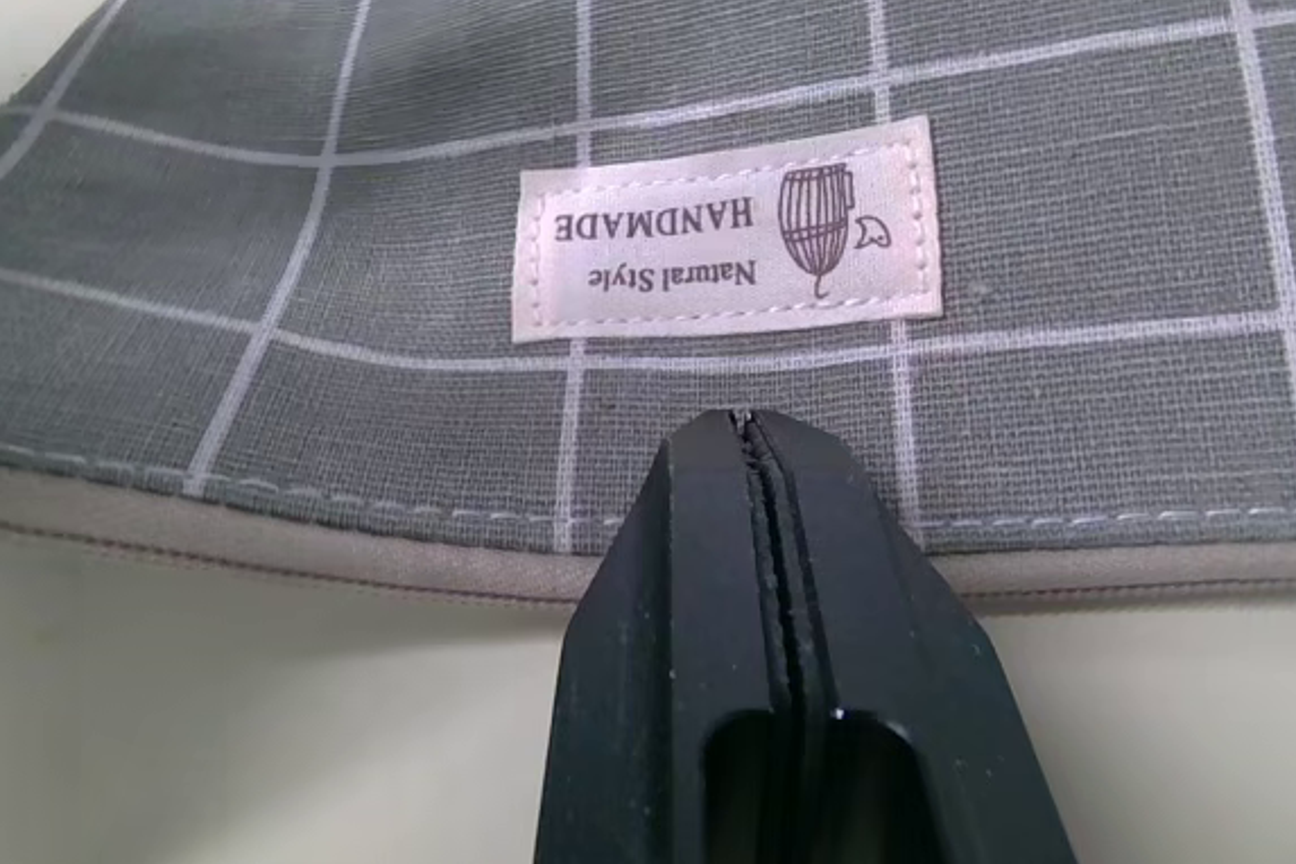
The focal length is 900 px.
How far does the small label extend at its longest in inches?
Physically, the small label is about 2.0 in in length.
